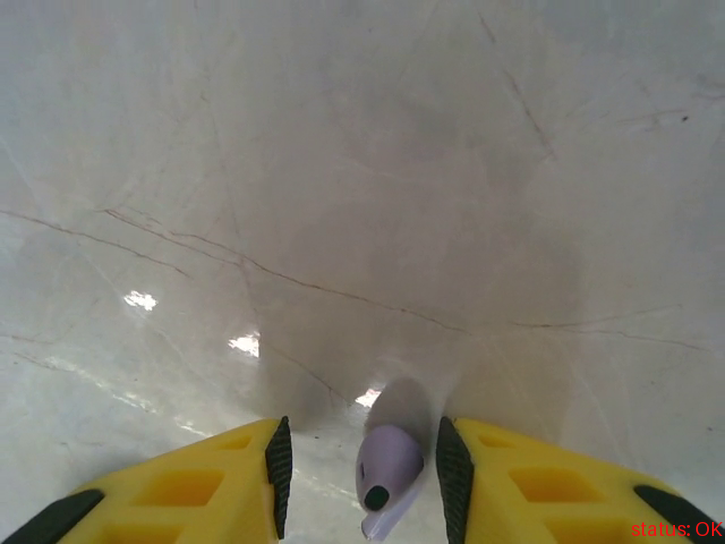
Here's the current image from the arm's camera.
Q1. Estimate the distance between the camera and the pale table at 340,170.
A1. The pale table at 340,170 sits about 76 mm away.

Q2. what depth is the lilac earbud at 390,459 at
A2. The camera is 87 mm from the lilac earbud at 390,459.

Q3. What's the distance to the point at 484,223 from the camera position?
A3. 75 mm or so.

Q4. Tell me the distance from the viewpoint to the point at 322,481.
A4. 103 mm, roughly.

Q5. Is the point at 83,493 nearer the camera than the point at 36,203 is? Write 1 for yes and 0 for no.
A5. 1

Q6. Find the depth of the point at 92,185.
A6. Looks like 86 mm.

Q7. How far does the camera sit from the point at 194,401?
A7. Somewhere near 101 mm.

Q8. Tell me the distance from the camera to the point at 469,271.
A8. It's 79 mm away.

